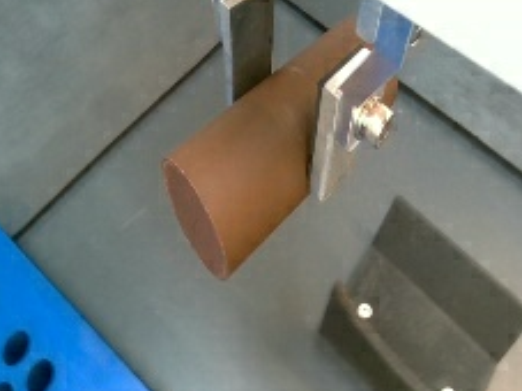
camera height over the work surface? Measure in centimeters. approximately 30.0 centimeters
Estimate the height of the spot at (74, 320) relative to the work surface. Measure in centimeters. approximately 5.0 centimeters
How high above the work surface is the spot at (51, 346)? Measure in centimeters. approximately 5.0 centimeters
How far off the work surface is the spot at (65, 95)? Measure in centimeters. approximately 4.7 centimeters
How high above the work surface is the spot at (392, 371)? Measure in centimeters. approximately 5.2 centimeters
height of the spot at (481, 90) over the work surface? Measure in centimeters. approximately 3.2 centimeters
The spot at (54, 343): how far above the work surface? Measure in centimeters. approximately 5.0 centimeters
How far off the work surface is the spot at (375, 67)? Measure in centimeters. approximately 21.4 centimeters
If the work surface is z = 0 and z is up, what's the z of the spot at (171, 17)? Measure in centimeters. approximately 4.3 centimeters
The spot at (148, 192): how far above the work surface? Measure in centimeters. approximately 0.0 centimeters
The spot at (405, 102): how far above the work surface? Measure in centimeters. approximately 0.0 centimeters
